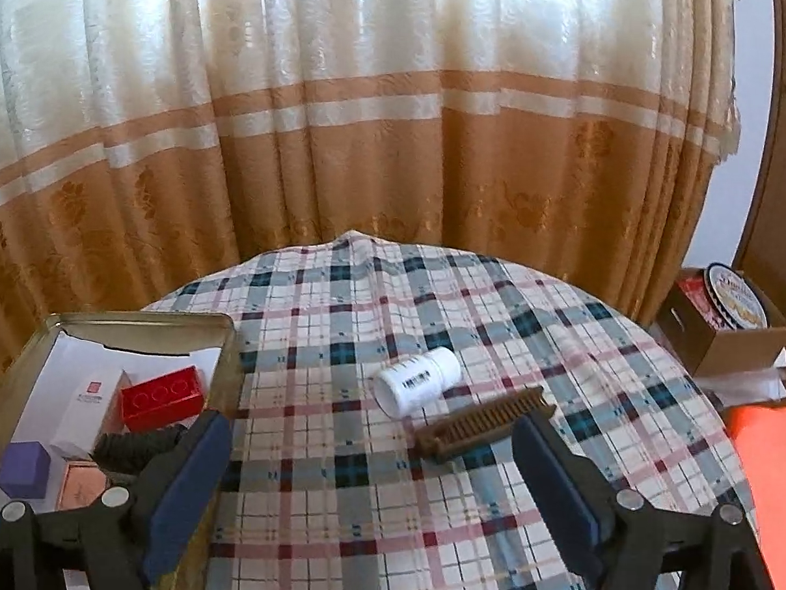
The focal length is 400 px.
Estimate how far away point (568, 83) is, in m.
0.518
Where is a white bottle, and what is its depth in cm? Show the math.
Position in the image: (418, 380)
Edge pixels: (408, 359), (427, 402)
Apparent size = √((427 - 408)² + (402 - 359)²) = 47 px
Physical size ≈ 3.1 cm
Depth = focal length · physical size / apparent size = 400 · 3.1 / 47 = 26.4 cm
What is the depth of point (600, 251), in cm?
70.8
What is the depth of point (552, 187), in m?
0.644
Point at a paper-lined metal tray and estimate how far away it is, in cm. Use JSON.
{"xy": [172, 333], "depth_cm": 30.2}
